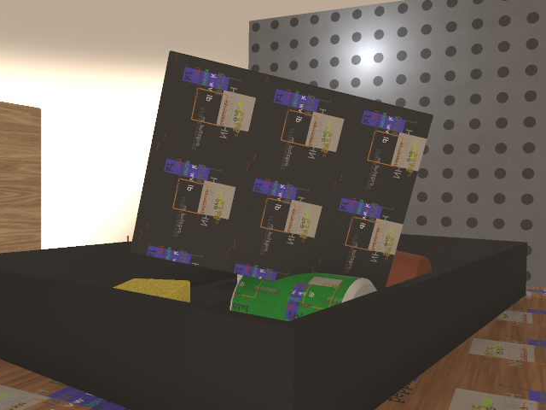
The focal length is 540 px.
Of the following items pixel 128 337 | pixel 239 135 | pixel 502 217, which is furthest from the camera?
pixel 502 217

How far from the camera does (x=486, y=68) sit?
1041mm

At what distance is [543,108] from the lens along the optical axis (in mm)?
1002

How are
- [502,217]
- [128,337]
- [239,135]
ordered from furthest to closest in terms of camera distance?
[502,217] > [239,135] > [128,337]

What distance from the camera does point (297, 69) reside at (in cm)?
120.6

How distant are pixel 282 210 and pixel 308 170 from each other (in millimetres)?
38

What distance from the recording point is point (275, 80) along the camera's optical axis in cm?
41.8

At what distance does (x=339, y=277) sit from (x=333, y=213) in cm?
5.1

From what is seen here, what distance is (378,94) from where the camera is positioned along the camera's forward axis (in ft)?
3.709

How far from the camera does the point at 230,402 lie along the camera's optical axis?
0.304m

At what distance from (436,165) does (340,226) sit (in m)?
0.705

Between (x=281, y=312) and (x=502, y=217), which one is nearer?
(x=281, y=312)

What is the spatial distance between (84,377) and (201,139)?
0.636 feet

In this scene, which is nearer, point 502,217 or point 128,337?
point 128,337

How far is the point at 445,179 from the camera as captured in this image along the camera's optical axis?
107.8 cm

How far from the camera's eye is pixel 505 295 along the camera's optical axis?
66.6 centimetres

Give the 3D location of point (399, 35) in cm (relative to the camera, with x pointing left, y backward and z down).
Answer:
(-26.0, -110.9, -34.7)

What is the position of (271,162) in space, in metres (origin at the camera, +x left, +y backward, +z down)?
(0.001, -0.429, -0.034)

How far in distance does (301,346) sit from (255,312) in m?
0.158

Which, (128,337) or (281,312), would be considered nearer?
(128,337)

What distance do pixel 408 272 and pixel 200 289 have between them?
11.42 inches

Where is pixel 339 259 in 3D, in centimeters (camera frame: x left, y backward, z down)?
(-5.5, -44.7, 4.5)

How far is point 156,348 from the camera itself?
338mm
